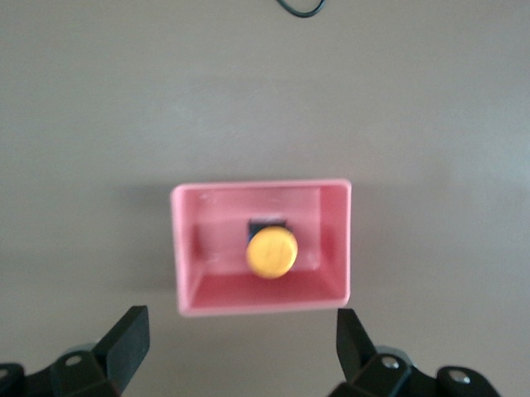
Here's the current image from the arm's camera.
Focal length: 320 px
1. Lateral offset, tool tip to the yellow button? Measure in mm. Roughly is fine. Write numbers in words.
right seventeen millimetres
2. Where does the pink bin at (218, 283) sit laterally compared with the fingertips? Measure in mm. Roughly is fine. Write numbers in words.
left thirty-six millimetres
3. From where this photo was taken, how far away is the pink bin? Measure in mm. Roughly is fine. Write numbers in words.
three hundred nineteen millimetres
